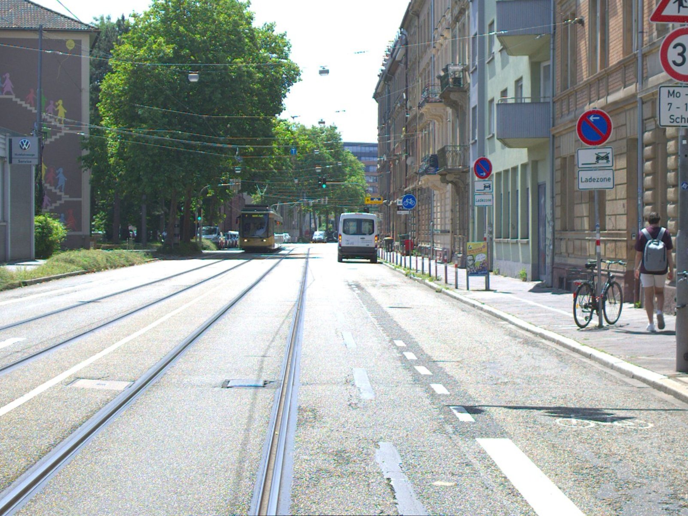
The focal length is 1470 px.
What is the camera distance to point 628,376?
54.8ft

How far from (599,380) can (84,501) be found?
345 inches

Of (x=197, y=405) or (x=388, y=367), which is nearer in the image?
(x=197, y=405)

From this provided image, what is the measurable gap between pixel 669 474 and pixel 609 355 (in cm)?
875

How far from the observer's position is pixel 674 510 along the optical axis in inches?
333

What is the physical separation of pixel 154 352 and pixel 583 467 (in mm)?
9471

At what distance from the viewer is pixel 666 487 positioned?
30.4ft

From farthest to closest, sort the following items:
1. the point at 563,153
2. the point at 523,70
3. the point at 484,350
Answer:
the point at 523,70 → the point at 563,153 → the point at 484,350

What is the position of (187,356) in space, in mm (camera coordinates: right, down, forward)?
(-1947, 1214, 18281)

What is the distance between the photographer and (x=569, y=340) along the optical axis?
69.9 ft

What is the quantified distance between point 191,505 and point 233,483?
79cm

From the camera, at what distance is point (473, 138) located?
64.5 metres

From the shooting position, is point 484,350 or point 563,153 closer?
point 484,350

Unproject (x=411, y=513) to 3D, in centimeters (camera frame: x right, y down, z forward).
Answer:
(38, 143, 833)

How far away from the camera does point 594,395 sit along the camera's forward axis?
47.7 ft

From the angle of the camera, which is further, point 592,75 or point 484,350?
point 592,75

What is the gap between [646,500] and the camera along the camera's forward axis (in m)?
8.84

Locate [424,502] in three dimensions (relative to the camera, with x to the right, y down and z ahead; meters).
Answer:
(0.46, 1.40, 8.47)

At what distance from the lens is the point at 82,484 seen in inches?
355

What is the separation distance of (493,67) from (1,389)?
42.7 m

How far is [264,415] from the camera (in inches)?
493

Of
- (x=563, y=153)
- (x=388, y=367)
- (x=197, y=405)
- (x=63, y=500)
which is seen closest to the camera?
(x=63, y=500)

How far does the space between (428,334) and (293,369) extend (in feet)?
20.3
